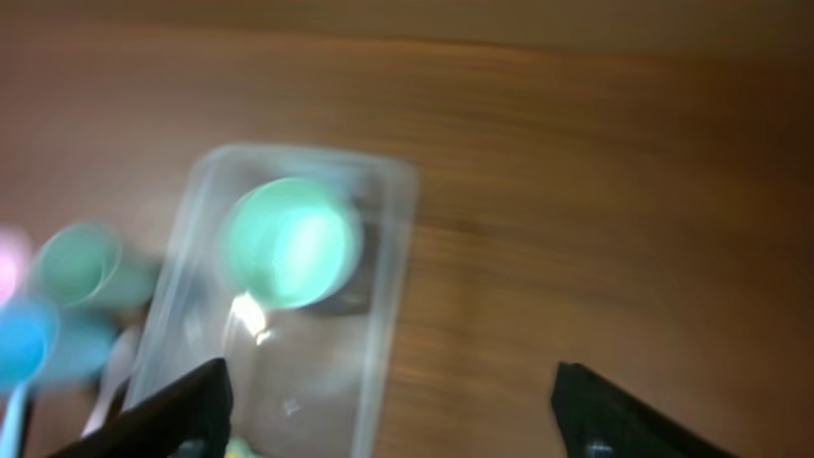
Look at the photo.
The lateral offset of the container @ <307, 354> from the gripper fingertips is 4 in to the left.
Depth-wise, along the approach, the container @ <307, 354> lies in front of the fingers by 9 in.
